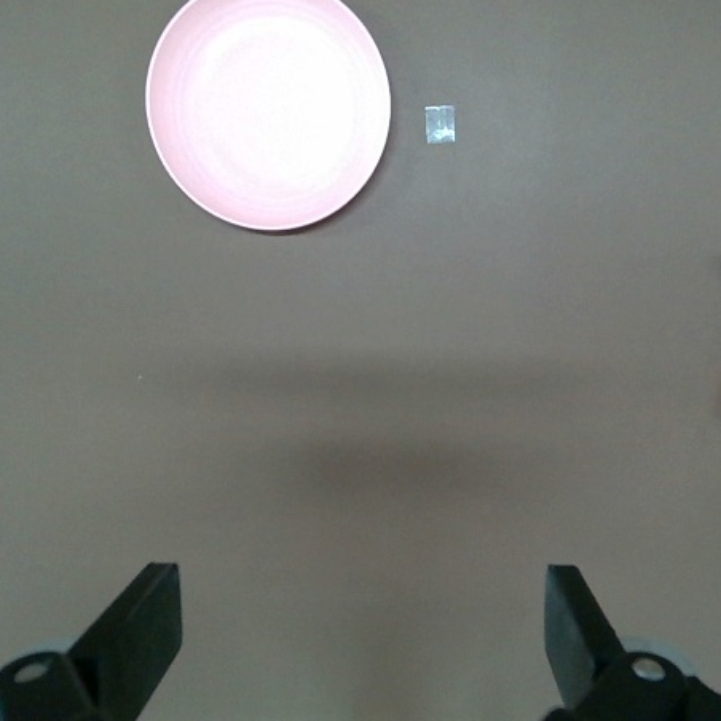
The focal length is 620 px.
Q: Which way is the pink plate @ (268, 99) from the fingertips, left or right, and how far?
[1] 10.2 cm to the right [2] 10.2 cm to the left
A: 2
Q: I'd like to know the vertical offset, gripper frame, from my fingers' line to the pink plate @ (268, 99).
[1] 23.4 cm down [2] 23.4 cm up
A: 2
Q: From the camera, how far is the pink plate @ (268, 99)?
[1] 51.0 cm [2] 26.3 cm
A: 1
